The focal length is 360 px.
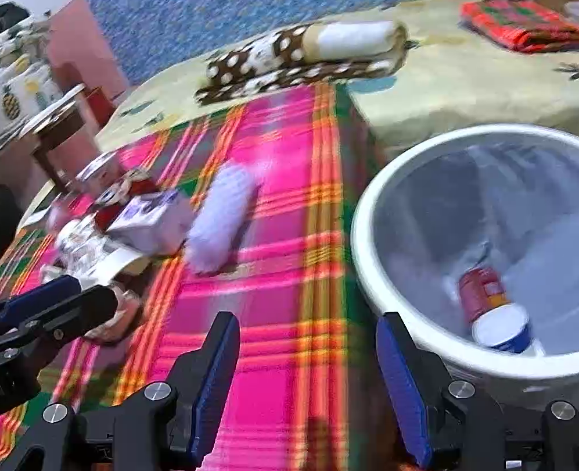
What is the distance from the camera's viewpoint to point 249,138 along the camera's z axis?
1.424 feet

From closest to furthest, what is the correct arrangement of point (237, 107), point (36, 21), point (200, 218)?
1. point (200, 218)
2. point (237, 107)
3. point (36, 21)

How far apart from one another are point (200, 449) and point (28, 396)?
0.279ft

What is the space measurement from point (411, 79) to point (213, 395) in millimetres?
669

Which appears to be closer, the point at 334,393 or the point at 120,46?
the point at 334,393

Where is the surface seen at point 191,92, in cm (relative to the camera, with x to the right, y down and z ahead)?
(-29.9, -43.2, 100.4)

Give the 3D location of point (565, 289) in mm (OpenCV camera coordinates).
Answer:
(242, 48, 246)

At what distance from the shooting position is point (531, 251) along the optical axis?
31.0 centimetres

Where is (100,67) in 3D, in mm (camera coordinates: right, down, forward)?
(-929, -815, 1437)

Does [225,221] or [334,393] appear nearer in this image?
[334,393]

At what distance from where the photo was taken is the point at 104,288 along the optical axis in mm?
159

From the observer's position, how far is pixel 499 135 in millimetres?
281

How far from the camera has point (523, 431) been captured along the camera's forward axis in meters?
0.061

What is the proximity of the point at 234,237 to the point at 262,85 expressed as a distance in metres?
0.621

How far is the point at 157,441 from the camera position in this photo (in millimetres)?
62

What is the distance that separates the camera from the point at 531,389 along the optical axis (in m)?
0.136

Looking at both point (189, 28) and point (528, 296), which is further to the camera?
point (189, 28)

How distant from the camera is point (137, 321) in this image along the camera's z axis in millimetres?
257

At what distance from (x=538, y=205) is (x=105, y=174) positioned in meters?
0.457

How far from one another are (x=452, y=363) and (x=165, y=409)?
0.138 metres

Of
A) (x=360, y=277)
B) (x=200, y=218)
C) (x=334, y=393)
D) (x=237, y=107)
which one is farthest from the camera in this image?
(x=237, y=107)

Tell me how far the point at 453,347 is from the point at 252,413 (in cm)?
11.0

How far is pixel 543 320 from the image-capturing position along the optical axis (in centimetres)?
26.0
